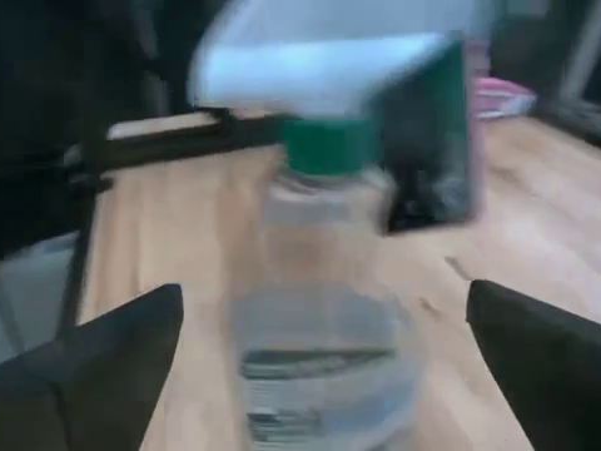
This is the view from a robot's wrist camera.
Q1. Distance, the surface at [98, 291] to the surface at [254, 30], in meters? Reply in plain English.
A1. Going straight from the surface at [98, 291] to the surface at [254, 30] covers 0.371m.

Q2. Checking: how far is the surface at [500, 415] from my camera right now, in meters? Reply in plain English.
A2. From the look of it, the surface at [500, 415] is 0.296m from the camera.

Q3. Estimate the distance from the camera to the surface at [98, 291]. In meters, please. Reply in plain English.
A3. The surface at [98, 291] has a depth from the camera of 0.407m.

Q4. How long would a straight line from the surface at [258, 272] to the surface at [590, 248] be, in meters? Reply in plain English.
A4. The distance separating the surface at [258, 272] and the surface at [590, 248] is roughly 0.356m.

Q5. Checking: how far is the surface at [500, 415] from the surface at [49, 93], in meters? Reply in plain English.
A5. The real-world distance between the surface at [500, 415] and the surface at [49, 93] is approximately 0.661m.

